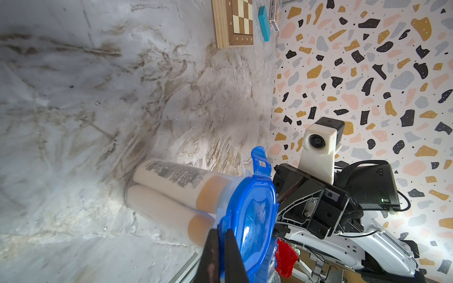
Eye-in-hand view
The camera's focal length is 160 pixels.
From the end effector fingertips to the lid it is 3.9cm.
